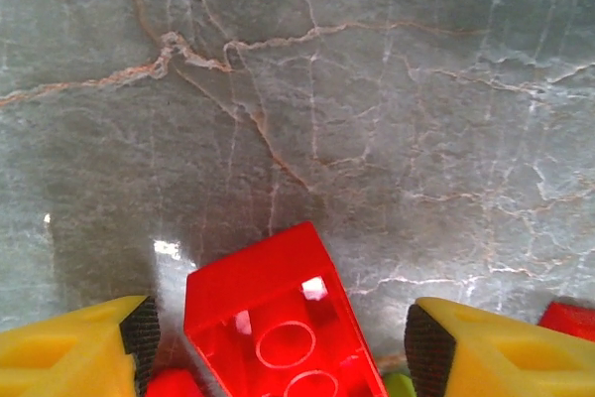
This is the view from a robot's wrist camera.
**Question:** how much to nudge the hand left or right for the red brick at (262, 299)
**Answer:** Probably 0.4 cm to the left.

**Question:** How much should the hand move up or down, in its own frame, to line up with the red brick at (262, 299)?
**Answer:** That's 1.6 cm up, gripper frame.

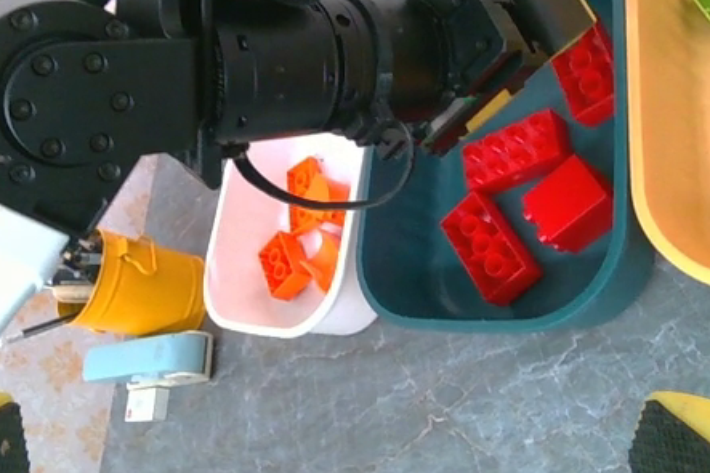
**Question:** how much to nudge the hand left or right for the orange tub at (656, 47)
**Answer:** Probably 16.0 cm to the right.

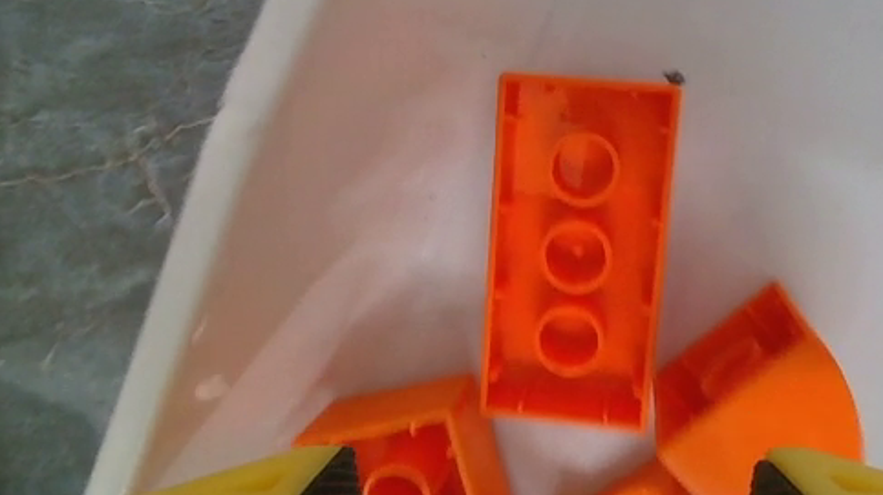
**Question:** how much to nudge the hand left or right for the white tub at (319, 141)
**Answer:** Probably 4.7 cm to the left.

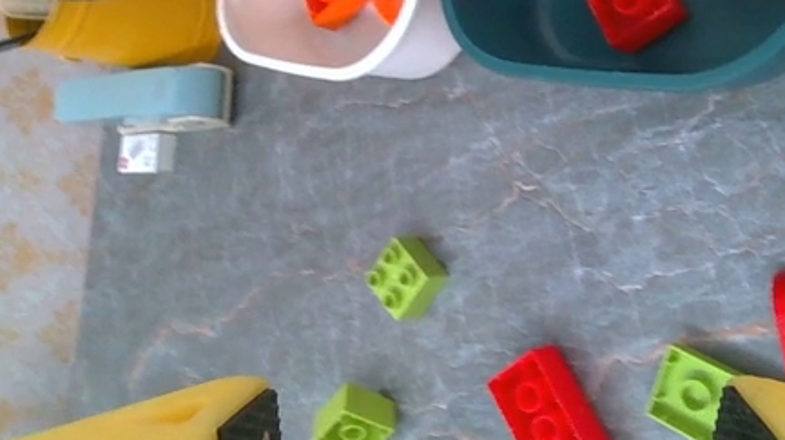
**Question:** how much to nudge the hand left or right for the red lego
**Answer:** Probably 2.6 cm to the right.

